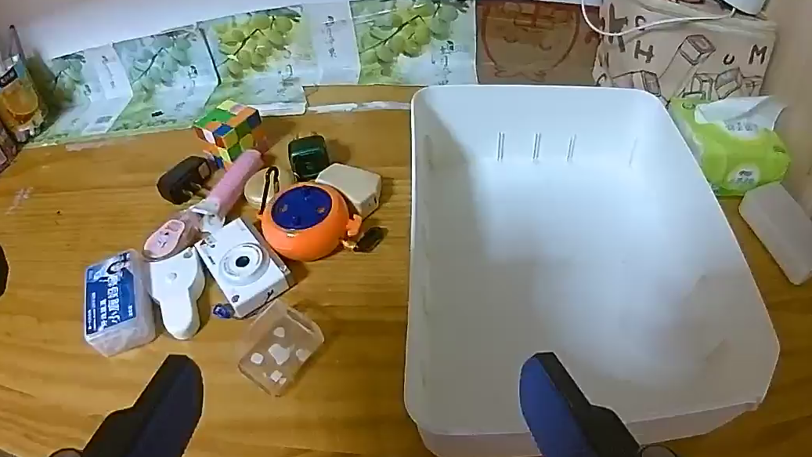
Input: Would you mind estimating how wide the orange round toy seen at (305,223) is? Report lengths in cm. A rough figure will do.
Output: 8 centimeters.
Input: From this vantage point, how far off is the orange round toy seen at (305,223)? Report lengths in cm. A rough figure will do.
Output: 40 centimeters.
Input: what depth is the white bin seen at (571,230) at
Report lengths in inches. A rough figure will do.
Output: 16 inches.
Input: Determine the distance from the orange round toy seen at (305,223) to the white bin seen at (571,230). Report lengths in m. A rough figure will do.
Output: 0.23 meters.
